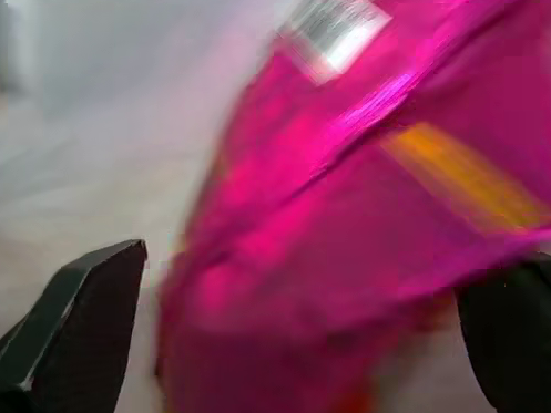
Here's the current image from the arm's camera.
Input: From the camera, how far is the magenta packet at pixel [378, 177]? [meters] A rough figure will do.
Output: It's about 0.09 meters away.
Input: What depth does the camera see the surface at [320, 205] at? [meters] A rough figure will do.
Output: About 0.10 meters.
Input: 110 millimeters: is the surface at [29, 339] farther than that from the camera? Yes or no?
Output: no
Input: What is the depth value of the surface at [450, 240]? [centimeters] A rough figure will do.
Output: 8 centimeters or so.
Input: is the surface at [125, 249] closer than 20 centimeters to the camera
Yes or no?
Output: yes
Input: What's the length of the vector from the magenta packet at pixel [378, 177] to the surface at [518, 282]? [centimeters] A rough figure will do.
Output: I'd say 3 centimeters.
